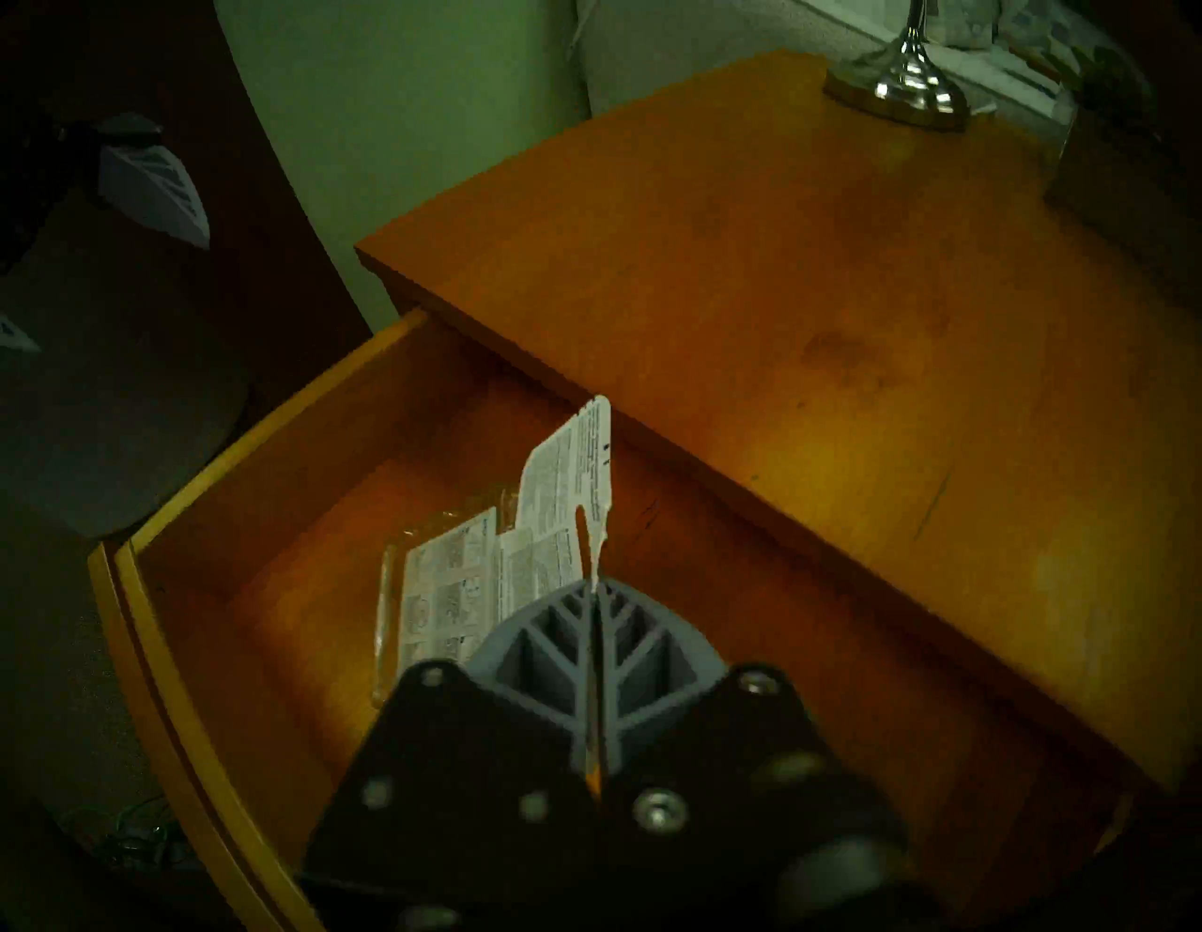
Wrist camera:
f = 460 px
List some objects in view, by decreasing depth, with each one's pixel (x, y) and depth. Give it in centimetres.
silver metal lamp: [898, 81], 32.9 cm
open wooden drawer: [239, 619], 25.0 cm
clear plastic package: [390, 663], 23.3 cm

